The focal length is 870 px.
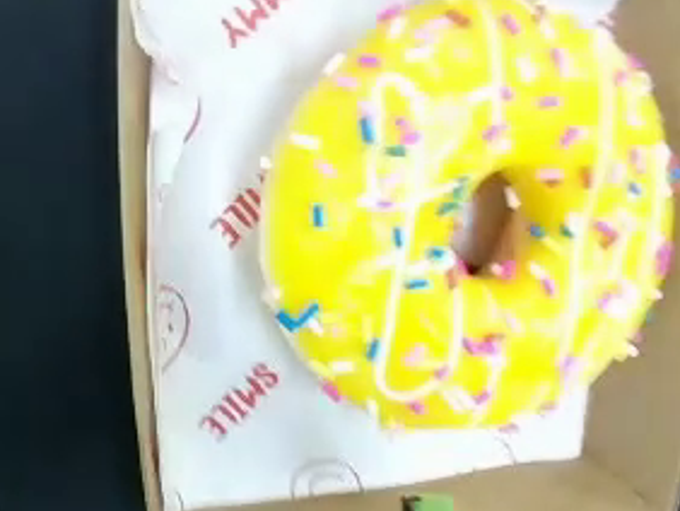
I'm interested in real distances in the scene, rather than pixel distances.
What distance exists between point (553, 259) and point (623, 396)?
0.06 m

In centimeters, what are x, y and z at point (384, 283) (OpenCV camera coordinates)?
(0.8, 0.5, 16.2)

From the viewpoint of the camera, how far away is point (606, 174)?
17.0cm

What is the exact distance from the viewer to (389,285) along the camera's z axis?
0.532 feet

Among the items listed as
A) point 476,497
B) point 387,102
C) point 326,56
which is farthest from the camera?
point 476,497

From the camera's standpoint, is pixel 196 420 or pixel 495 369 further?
pixel 196 420

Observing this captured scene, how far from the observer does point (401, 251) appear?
0.529 ft

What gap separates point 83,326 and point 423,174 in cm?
8.1

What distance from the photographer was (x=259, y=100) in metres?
0.18

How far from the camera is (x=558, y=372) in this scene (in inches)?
7.02

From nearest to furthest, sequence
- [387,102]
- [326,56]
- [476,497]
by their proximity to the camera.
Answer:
[387,102], [326,56], [476,497]

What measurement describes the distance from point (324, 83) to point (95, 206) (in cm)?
5.7

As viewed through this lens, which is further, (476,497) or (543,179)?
(476,497)

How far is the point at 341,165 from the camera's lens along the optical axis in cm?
15.6

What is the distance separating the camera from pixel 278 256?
164 millimetres

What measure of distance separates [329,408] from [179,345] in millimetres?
40

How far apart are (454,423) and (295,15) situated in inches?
3.58

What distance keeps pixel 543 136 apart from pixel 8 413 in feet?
0.42

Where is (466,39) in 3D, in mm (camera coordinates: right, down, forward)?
(24, -40, 158)

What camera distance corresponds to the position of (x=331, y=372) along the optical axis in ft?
0.56

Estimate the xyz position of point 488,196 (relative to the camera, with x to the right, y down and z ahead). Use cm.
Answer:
(3.3, -1.3, 19.2)

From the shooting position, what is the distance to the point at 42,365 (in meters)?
0.18

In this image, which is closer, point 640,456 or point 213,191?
point 213,191
